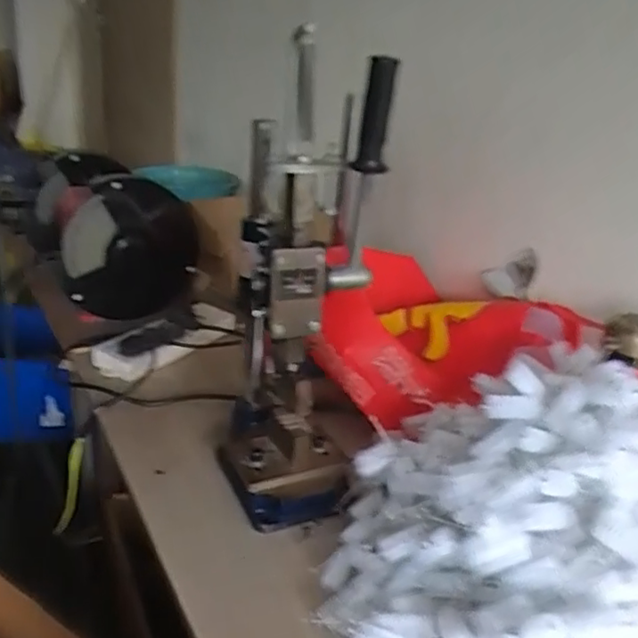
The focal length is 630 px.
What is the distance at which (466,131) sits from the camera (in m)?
1.048

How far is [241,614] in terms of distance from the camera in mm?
539

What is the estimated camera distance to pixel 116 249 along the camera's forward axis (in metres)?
1.056

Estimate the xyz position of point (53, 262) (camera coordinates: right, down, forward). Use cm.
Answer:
(-41.5, -8.9, 99.4)

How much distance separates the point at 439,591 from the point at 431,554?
3.2cm

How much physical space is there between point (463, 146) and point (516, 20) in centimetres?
26.2

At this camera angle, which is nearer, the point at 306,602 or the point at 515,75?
the point at 306,602

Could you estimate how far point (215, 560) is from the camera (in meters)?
0.594

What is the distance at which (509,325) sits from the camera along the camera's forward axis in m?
0.808

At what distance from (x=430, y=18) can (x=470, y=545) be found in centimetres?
56.7

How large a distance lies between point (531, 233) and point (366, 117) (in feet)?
2.288

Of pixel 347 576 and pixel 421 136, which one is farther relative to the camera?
pixel 421 136

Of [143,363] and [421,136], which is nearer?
[143,363]

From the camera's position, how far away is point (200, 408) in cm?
85.5

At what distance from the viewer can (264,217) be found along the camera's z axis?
0.668 meters

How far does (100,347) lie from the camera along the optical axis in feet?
3.076

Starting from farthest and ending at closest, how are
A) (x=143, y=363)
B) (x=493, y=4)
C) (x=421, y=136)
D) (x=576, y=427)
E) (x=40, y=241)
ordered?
(x=40, y=241) → (x=421, y=136) → (x=143, y=363) → (x=493, y=4) → (x=576, y=427)

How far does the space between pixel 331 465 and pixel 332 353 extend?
0.653ft

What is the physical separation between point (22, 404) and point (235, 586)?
1350mm

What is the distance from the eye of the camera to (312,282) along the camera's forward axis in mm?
606

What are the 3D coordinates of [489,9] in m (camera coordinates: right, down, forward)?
(0.213, -0.386, 0.791)

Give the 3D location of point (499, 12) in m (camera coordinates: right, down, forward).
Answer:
(0.231, -0.392, 0.810)

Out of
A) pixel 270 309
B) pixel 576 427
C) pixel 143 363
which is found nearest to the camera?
pixel 576 427
